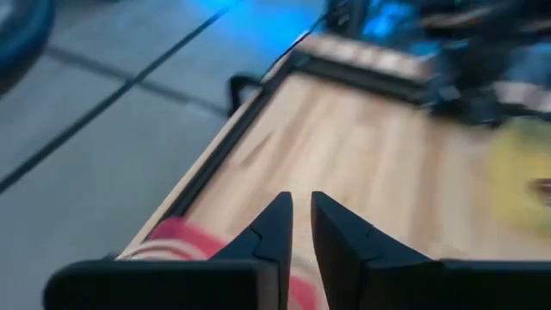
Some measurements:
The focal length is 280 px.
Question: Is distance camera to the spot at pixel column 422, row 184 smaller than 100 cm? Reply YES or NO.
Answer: YES

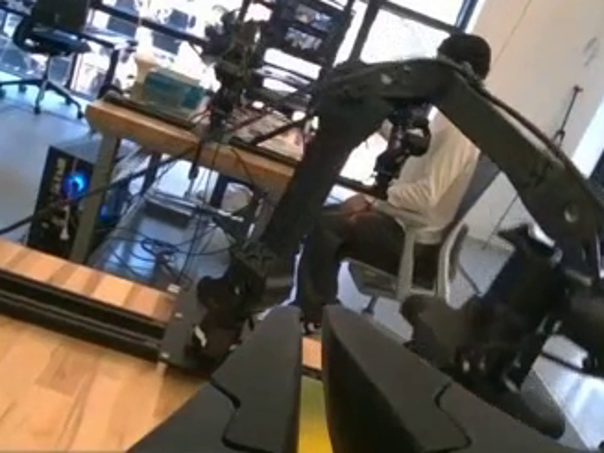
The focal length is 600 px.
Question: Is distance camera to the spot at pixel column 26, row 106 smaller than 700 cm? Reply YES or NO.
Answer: YES

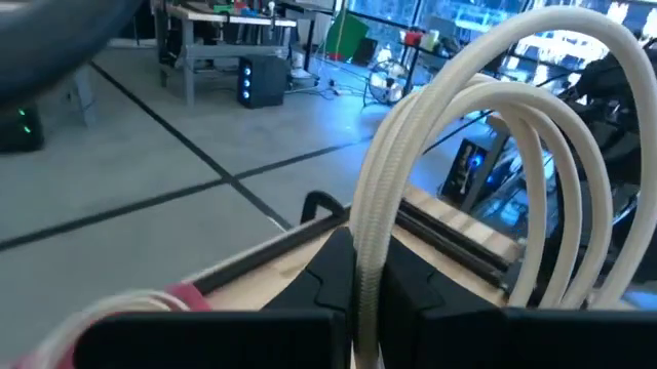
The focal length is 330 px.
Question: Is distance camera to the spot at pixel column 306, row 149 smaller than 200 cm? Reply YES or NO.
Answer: NO

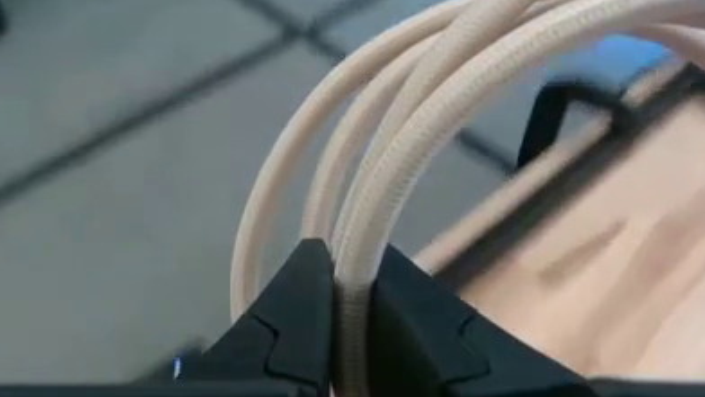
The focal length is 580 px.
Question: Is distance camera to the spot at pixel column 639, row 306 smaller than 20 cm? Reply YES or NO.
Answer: NO

